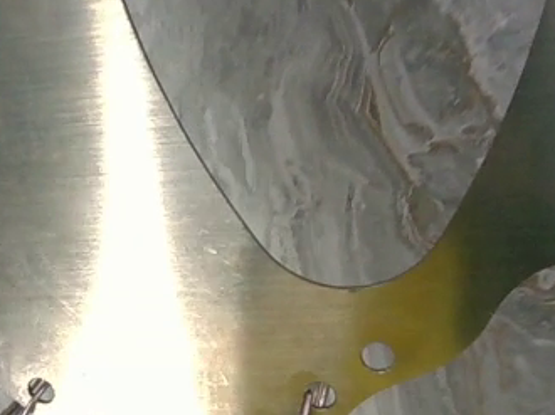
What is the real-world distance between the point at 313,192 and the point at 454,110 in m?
0.06

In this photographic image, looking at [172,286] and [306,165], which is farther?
[306,165]

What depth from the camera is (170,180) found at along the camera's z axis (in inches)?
3.21

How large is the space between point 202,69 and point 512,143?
0.575 feet

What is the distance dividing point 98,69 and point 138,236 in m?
0.02

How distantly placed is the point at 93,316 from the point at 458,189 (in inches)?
6.32

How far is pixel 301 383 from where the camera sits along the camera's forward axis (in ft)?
0.28

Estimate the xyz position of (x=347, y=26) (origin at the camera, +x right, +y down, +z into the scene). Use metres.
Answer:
(0.026, -0.067, 0.246)

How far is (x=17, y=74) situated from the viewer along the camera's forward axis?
3.15 inches

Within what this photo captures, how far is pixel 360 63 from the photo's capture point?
240 millimetres

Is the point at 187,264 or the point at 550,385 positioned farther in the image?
the point at 550,385

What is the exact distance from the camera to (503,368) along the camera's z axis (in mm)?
199

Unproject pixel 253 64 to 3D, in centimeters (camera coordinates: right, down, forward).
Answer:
(-0.9, -5.1, 23.8)

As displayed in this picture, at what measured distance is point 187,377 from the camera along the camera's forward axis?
0.291 feet

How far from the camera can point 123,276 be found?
8.6 centimetres

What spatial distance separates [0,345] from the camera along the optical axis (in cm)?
9.2

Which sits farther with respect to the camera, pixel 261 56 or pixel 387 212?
pixel 261 56

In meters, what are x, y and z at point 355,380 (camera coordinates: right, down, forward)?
(0.010, 0.023, 0.085)

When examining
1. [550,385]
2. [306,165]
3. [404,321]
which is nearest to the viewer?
[404,321]

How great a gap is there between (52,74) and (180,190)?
0.067ft

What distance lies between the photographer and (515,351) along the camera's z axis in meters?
0.20

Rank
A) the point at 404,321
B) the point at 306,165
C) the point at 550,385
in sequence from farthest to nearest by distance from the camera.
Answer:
the point at 306,165 > the point at 550,385 > the point at 404,321

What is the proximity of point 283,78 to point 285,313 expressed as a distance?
0.16 meters
